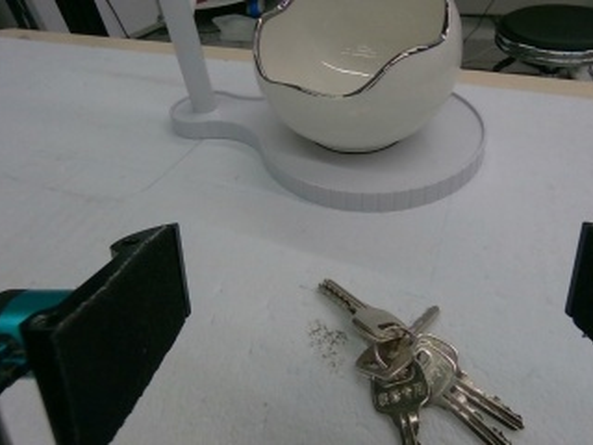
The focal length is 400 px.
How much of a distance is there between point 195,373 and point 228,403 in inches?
0.90

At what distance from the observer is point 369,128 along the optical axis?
0.24m

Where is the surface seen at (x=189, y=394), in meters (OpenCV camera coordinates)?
(-0.046, 0.076, 0.182)

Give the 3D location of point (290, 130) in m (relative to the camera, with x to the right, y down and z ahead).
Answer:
(-0.004, -0.070, 0.308)

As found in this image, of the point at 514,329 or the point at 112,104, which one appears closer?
the point at 514,329

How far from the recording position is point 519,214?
0.24 m

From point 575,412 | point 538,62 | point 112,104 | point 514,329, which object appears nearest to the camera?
point 575,412

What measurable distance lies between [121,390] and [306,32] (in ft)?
0.94

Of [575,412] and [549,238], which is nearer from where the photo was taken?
[575,412]

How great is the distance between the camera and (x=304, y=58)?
301mm

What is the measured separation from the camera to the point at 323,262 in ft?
0.75

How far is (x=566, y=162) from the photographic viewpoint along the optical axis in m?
0.27

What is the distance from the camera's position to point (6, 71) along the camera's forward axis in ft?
1.65

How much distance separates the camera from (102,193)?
0.30m

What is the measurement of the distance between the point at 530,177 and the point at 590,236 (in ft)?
0.69

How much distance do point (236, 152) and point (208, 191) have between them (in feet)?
0.15

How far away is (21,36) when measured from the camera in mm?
652

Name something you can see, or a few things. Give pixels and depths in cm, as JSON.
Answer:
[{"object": "white stand", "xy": [384, 171], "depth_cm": 26.2}, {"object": "egg-shaped bowl", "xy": [356, 71], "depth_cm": 30.9}]
